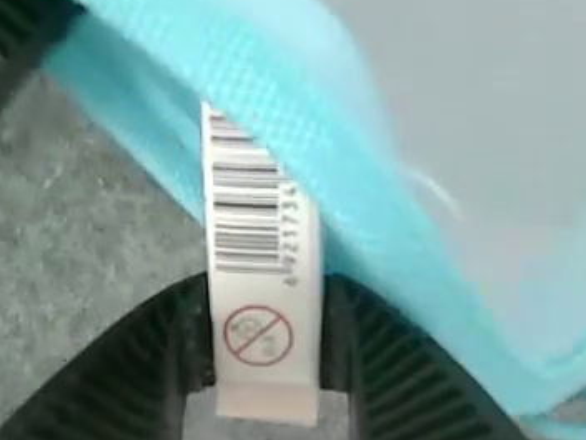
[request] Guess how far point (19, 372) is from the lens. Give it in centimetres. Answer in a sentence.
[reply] That's 26.4 centimetres.
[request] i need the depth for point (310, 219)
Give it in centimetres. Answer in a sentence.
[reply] I'd estimate 11.5 centimetres.
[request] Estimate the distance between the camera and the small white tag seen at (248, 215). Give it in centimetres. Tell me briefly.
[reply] About 11.5 centimetres from the camera.
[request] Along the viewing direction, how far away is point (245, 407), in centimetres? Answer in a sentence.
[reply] The camera is 12.9 centimetres from point (245, 407).
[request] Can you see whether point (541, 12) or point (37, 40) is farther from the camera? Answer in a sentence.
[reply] Point (541, 12) is farther.
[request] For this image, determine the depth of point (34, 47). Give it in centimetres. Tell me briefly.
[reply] 11.2 centimetres or so.
